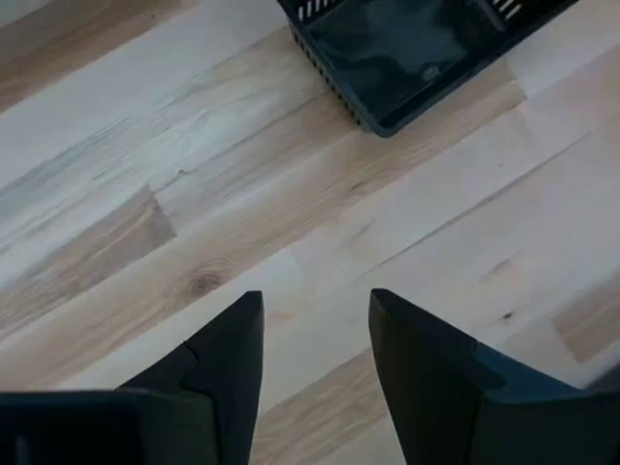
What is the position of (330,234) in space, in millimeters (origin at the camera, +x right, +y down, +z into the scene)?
(13, 1, 288)

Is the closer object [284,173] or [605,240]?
[284,173]

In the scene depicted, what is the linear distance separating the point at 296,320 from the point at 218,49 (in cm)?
19.4

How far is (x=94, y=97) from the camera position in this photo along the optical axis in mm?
273

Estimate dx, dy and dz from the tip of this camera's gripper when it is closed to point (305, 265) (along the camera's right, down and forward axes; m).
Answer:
(-0.005, 0.002, 0.175)

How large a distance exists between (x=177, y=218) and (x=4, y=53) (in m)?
0.163

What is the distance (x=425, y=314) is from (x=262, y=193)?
0.206 m

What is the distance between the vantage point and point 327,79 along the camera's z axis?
0.910 ft

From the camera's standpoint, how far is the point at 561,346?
12.01 inches

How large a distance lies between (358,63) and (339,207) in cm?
10.2

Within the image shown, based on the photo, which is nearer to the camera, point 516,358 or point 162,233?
point 162,233

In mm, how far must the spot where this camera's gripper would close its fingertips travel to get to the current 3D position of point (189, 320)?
187

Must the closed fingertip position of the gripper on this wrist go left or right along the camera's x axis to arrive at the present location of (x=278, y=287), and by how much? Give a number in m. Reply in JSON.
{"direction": "left", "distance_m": 0.023}

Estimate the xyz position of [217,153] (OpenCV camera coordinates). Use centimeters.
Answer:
(-6.3, -5.4, 28.2)

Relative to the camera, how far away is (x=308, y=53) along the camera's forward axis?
276 mm

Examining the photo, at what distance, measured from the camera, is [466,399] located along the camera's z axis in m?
0.063

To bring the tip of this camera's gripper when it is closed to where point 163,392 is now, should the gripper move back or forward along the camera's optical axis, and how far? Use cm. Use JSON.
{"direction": "back", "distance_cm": 5.3}

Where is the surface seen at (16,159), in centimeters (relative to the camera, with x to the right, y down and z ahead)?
(-19.7, -4.9, 26.4)

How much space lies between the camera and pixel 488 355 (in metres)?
0.072

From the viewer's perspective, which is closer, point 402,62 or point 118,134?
point 118,134

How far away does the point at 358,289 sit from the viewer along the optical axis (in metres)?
0.289

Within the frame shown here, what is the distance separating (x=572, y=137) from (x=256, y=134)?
0.228 m

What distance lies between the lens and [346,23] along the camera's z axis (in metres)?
0.297

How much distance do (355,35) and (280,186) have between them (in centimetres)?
12.0

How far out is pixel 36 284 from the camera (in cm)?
26.1
